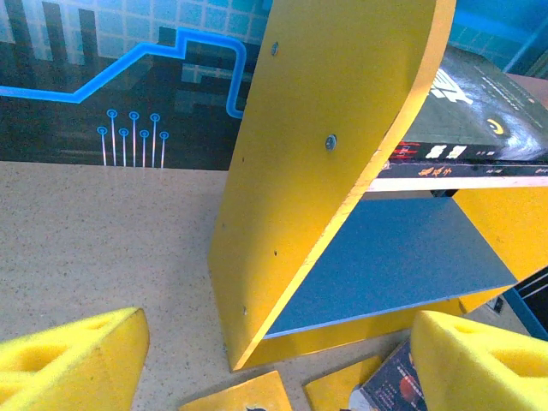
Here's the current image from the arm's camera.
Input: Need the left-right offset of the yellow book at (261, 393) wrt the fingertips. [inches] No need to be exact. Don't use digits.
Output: left by one inch
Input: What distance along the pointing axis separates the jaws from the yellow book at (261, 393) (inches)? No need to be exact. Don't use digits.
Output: nine inches
